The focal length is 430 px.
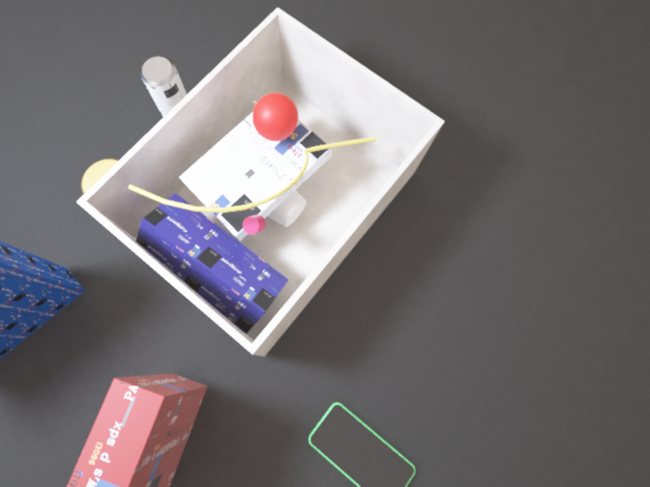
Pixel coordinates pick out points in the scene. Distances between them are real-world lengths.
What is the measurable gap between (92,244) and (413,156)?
0.53 m

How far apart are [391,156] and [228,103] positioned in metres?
0.28

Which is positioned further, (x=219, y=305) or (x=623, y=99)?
(x=623, y=99)

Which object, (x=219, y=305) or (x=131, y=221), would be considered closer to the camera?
(x=219, y=305)

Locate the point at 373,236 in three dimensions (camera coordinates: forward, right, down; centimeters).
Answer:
(72.6, 8.1, -1.3)

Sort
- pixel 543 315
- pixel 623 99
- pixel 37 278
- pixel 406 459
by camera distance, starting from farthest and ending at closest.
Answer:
pixel 623 99
pixel 543 315
pixel 406 459
pixel 37 278

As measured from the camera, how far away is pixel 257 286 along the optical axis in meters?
0.60

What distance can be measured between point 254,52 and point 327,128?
18.7 centimetres

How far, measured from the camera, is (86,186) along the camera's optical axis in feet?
2.25

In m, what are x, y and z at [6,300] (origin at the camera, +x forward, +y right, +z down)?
(0.540, -0.415, 0.073)

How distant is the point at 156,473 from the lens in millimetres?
508

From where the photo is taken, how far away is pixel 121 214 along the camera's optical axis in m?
0.62

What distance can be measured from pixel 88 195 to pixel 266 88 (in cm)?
36.0

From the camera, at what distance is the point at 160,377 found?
563 millimetres

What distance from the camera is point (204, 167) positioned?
0.64 meters

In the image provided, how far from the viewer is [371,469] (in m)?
0.62

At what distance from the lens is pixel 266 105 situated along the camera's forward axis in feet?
1.92
